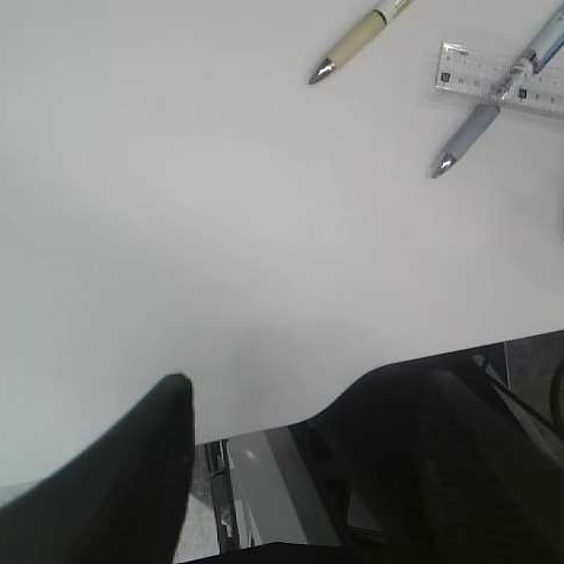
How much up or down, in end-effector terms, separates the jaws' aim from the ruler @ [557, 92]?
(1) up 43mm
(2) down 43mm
(1)
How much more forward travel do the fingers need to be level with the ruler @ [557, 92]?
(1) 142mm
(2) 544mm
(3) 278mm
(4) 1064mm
(3)
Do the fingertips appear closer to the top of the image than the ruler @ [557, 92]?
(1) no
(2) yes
(1)
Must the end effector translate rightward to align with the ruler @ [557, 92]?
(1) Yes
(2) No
(1)
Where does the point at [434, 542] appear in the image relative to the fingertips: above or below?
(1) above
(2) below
(2)
